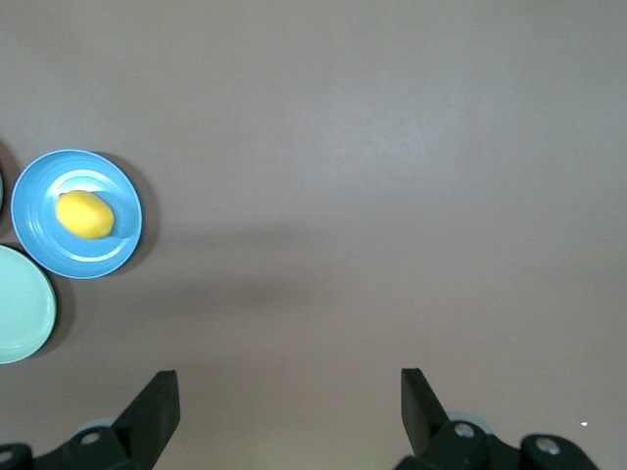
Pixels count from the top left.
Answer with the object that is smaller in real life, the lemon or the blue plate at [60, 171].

the lemon

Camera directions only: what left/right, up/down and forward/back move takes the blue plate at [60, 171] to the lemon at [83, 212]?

right 0.060 meters; down 0.065 meters; back 0.039 meters

